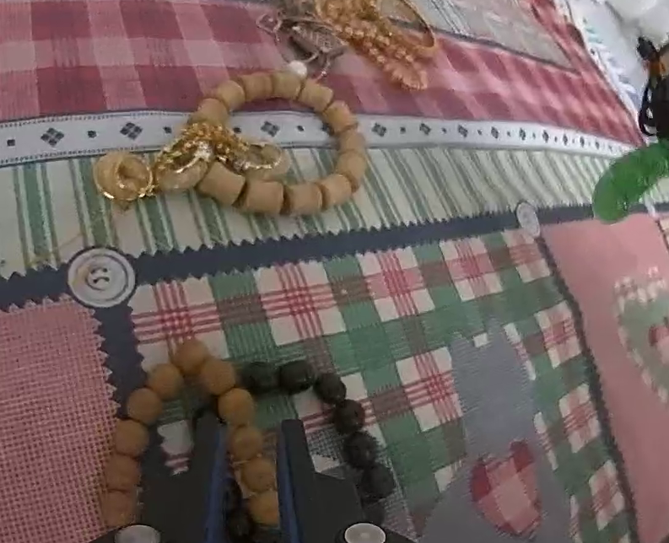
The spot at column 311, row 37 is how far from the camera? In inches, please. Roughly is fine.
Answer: 11 in
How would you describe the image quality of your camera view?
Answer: Well lit but slightly soft and grainy
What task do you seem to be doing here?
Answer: Picking up or sorting beaded bracelets
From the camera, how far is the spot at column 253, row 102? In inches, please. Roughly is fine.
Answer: 9 in
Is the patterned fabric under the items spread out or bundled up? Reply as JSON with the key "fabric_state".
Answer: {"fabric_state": "spread out"}
